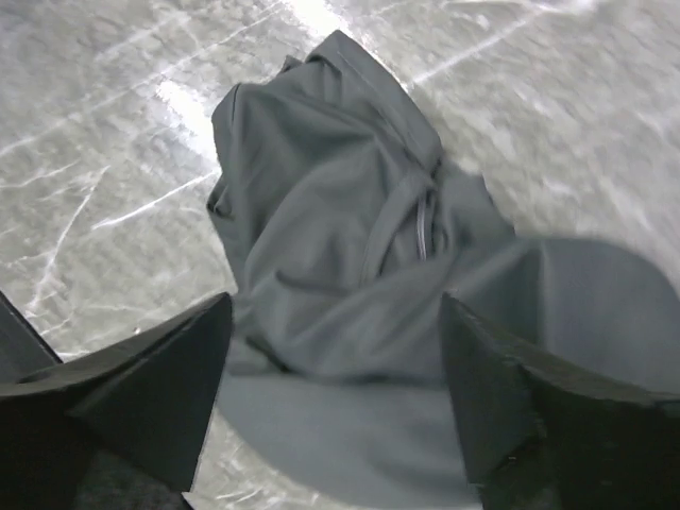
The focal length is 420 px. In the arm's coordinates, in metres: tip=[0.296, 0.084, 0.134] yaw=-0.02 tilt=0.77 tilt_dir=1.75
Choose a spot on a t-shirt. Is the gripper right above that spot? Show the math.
T-shirt: at (351, 256)
Where the gripper would land: (370, 266)
Offset right in the picture ≈ -0.012 m
Offset up in the picture ≈ 0.005 m
Picture right, in the arm's axes = (cos(yaw), sin(yaw)) = (cos(-0.02), sin(-0.02)) = (1.000, -0.020)
Picture up, in the arm's axes = (-sin(yaw), cos(yaw)) = (0.020, 1.000)
Move = offset right × picture right + offset up × picture up = -0.012 × (1.000, -0.020) + 0.005 × (0.020, 1.000) = (-0.012, 0.005) m
New position = tip + move = (0.296, 0.084) + (-0.012, 0.005) = (0.284, 0.089) m
Length of the move = √((-0.012)² + 0.005²) = 0.013 m
Lined up (within 0.02 m)? 0.013 < 0.02, so yes
